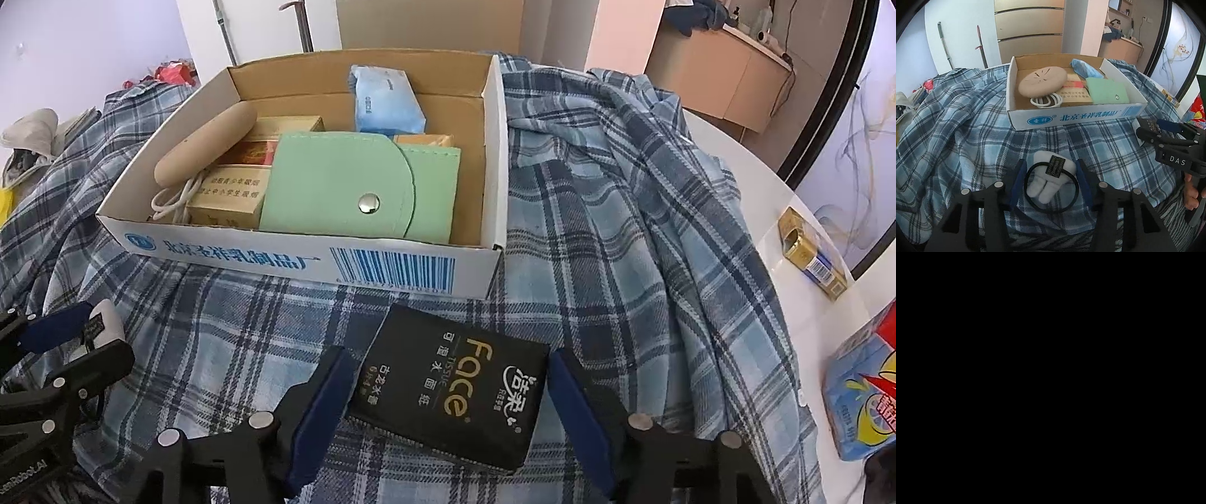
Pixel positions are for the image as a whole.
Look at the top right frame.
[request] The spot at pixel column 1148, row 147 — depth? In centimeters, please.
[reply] 15.4 cm
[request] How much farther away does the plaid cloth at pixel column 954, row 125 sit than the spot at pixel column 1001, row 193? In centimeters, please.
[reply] 6.5 cm
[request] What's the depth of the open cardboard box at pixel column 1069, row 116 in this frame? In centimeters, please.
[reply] 15.1 cm
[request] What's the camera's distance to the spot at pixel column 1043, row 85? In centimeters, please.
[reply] 15.9 cm
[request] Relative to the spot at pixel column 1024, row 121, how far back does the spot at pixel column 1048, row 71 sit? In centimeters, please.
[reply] 4.1 cm
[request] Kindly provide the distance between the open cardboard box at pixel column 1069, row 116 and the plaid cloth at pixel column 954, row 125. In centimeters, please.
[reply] 16.6 cm
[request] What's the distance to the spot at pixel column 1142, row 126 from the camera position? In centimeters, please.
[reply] 15.2 cm
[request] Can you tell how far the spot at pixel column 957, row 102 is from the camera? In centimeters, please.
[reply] 16.4 cm
